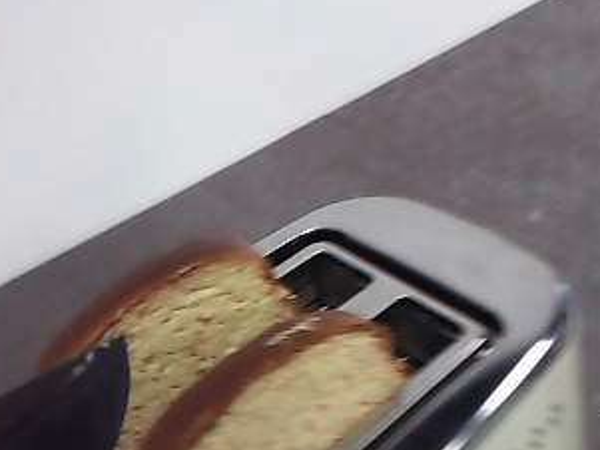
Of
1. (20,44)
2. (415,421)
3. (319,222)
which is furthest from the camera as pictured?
(20,44)

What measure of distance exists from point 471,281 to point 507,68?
0.596 m

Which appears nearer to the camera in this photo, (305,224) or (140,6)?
(305,224)

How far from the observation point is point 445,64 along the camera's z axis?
37.65 inches

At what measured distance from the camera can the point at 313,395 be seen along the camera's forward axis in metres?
0.313

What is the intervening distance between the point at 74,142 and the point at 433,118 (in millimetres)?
324

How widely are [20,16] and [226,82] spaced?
19.0 centimetres

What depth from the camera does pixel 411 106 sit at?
89.3 cm

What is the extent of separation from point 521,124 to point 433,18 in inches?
7.93

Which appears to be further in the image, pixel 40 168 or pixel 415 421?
pixel 40 168

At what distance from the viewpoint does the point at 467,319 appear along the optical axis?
1.172ft

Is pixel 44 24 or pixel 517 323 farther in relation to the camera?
pixel 44 24

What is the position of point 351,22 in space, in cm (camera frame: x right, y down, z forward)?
(5.1, -20.2, 89.8)

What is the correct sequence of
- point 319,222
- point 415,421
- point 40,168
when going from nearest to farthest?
1. point 415,421
2. point 319,222
3. point 40,168

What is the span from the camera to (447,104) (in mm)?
882

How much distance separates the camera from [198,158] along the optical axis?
848 millimetres

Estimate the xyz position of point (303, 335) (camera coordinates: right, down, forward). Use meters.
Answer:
(0.002, 0.037, 0.310)

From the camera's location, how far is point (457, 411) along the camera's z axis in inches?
12.67

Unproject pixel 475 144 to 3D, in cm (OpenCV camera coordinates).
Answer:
(15.9, -7.3, 81.0)

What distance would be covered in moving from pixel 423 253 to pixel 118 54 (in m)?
0.442

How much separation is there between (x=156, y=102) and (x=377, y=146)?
200 millimetres

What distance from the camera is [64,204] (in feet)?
2.579

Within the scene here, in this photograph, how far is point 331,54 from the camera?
89.6cm
